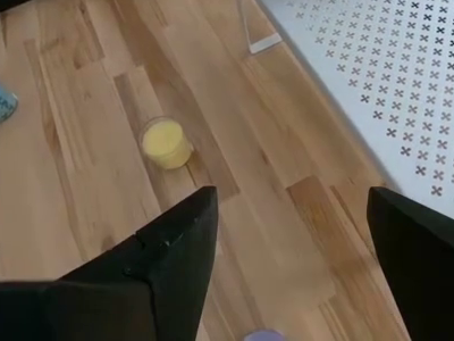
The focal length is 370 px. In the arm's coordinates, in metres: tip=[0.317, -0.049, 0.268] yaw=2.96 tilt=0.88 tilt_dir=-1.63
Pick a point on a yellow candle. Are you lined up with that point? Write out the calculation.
Yellow candle: pixel (165, 143)
Going straight down, the gripper lands at: (313, 299)
Error right in the image ≈ -0.149 m
Error up in the image ≈ 0.151 m
Image right, in the arm's axes = (cos(yaw), sin(yaw)) = (cos(2.96), sin(2.96)) = (-0.984, 0.181)
Image up, in the arm's axes = (-sin(yaw), cos(yaw)) = (-0.181, -0.984)
Move = error right · image right + error up · image up = -0.149 · (-0.984, 0.181) + 0.151 · (-0.181, -0.984) = (0.119, -0.176) m
Target = tip + move = (0.317, -0.049) + (0.119, -0.176) = (0.436, -0.225) m
Length of the move = √(0.119² + (-0.176)²) = 0.212 m
Lined up (within 0.02 m)? 0.212 ≥ 0.02, so no
